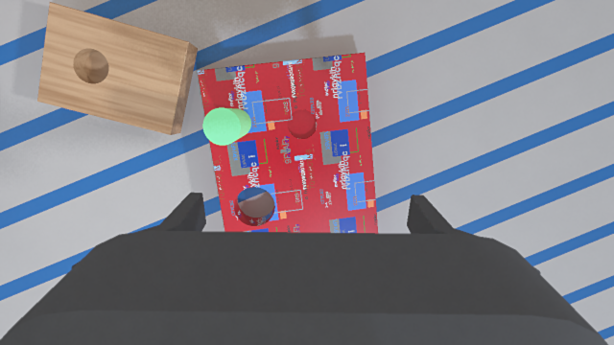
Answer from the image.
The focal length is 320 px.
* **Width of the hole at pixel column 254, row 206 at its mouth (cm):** 2.8
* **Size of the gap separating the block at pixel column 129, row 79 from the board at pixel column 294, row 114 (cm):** 0.7
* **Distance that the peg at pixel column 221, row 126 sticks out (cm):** 5.3
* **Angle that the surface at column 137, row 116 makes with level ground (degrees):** 0
